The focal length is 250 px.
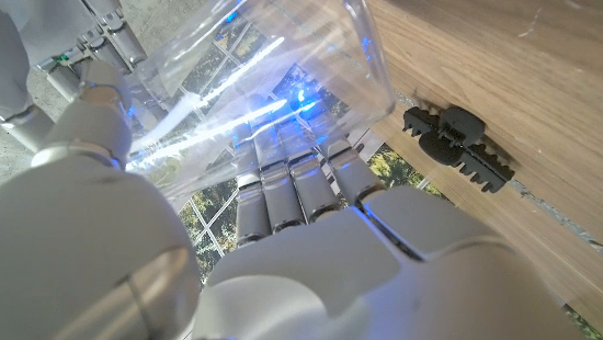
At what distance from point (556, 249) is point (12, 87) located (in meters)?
0.52

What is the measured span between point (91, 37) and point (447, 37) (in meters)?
0.28

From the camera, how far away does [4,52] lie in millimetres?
128

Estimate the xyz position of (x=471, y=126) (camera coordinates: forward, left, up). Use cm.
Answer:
(23.1, -15.0, 3.6)

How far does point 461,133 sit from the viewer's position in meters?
0.24

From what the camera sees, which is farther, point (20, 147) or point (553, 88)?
point (20, 147)

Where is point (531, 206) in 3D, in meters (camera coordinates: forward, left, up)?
(0.282, -0.240, -0.035)

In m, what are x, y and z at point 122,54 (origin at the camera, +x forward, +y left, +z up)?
(0.214, 0.169, 0.100)

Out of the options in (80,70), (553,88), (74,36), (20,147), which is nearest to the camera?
(553,88)

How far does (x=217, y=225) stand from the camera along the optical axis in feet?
2.28

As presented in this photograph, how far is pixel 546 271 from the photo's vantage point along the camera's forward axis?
403 millimetres

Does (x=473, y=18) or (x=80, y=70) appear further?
(x=80, y=70)

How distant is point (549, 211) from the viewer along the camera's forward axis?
0.26 meters

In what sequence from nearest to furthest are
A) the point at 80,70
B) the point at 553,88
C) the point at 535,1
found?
the point at 535,1
the point at 553,88
the point at 80,70

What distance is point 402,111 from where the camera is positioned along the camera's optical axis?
0.35 m

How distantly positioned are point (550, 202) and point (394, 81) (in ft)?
0.59

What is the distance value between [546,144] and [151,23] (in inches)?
35.77

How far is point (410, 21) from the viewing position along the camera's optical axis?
20.1cm

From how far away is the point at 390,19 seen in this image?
218 millimetres

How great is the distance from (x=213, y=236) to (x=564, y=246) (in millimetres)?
679

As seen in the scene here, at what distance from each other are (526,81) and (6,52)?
1.033ft

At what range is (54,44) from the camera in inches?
6.72

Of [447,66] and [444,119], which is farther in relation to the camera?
[444,119]
